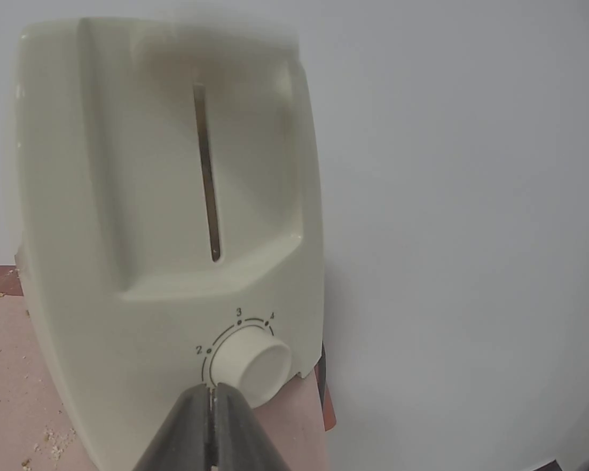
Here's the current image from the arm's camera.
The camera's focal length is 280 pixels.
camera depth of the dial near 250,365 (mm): 86
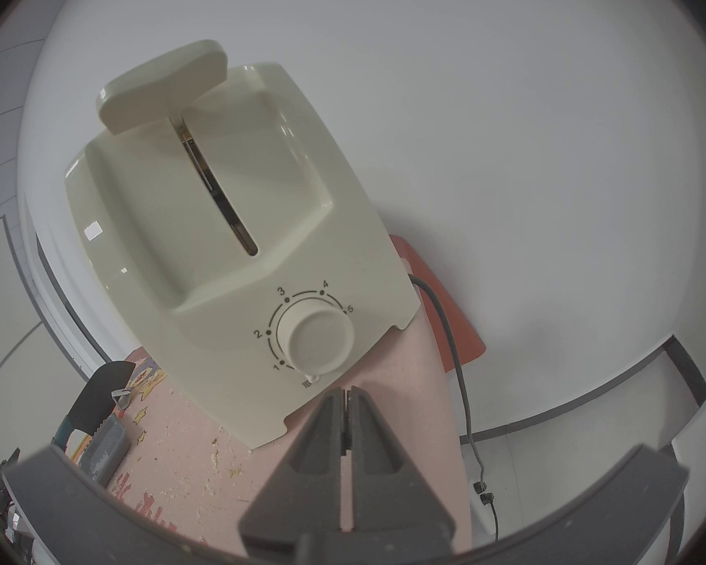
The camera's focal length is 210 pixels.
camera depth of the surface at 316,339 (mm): 84
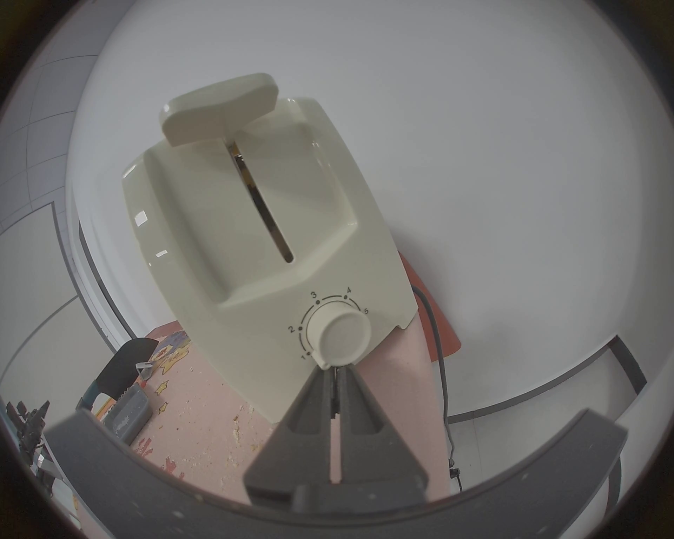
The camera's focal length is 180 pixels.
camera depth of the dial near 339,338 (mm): 81
